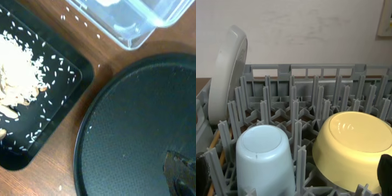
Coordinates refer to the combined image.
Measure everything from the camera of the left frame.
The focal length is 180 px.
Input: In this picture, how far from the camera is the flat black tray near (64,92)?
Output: 28.4 cm
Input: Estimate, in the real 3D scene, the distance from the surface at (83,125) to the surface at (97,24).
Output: 16.8 cm
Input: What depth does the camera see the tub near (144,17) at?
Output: 21.6 cm
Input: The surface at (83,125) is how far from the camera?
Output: 27.7 cm
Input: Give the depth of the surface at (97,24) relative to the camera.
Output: 29.5 cm
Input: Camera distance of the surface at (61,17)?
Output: 28.4 cm
